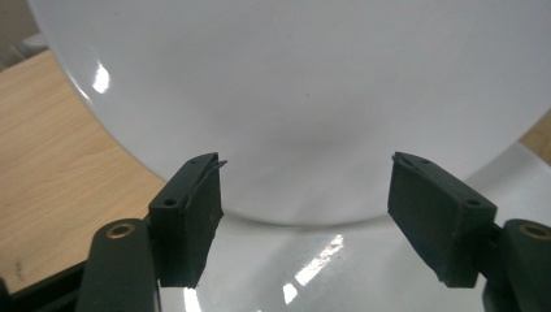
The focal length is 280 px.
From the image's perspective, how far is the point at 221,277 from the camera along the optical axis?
0.141 m

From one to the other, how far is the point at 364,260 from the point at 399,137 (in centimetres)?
6.4

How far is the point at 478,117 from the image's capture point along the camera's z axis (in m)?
0.107

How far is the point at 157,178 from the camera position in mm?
197

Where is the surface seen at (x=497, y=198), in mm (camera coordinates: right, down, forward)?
(109, 21, 139)

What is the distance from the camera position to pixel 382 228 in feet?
0.480

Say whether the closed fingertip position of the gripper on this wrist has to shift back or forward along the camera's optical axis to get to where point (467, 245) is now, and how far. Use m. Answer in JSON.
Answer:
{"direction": "back", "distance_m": 0.045}

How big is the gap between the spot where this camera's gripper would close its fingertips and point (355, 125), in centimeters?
3.1

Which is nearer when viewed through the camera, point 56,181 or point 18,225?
point 18,225

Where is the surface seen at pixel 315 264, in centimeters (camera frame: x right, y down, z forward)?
(1.9, 5.4, 14.1)

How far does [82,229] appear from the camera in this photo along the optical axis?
0.597ft

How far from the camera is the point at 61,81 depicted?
306 millimetres

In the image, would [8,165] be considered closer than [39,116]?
Yes

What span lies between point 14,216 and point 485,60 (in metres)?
0.290

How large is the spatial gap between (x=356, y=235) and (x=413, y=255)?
2.8cm

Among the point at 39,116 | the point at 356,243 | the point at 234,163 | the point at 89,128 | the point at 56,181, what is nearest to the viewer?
the point at 234,163

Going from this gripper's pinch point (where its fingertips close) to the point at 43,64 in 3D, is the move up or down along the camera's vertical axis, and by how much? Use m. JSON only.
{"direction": "up", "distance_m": 0.118}

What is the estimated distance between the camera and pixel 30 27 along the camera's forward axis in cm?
112.1

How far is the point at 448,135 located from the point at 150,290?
11.3 cm

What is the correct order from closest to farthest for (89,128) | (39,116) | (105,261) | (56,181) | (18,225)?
(105,261)
(18,225)
(56,181)
(89,128)
(39,116)

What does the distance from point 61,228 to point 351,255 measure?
0.186m

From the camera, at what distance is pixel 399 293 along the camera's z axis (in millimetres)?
127

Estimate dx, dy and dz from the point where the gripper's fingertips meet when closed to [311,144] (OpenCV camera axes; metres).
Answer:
(0.005, -0.012, 0.007)

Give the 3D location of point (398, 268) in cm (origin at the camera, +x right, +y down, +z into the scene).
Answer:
(5.8, 5.4, 13.3)

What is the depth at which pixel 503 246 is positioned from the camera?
0.061 metres

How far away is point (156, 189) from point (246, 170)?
101 millimetres

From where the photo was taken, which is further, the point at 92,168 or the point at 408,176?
the point at 92,168
